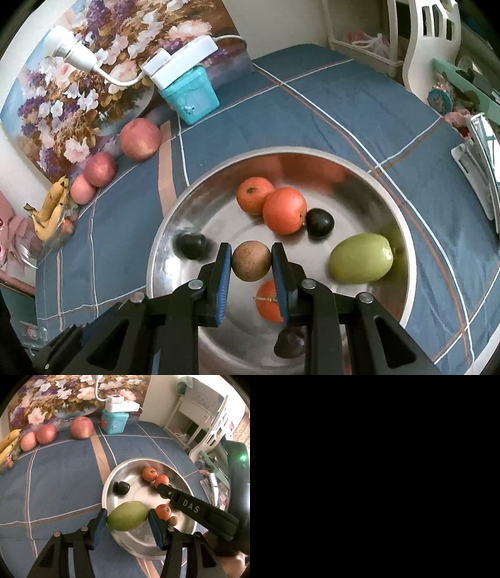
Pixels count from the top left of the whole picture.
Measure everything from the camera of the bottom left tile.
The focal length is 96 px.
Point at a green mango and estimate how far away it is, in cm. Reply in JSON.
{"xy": [127, 516], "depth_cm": 9.7}
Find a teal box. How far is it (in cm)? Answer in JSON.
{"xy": [114, 422], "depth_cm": 26.1}
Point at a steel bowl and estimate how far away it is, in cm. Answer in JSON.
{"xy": [109, 477], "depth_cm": 17.5}
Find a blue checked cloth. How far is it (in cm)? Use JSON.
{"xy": [62, 471], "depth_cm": 18.3}
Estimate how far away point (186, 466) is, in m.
0.332
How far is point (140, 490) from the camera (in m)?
0.217
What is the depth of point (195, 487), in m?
0.289
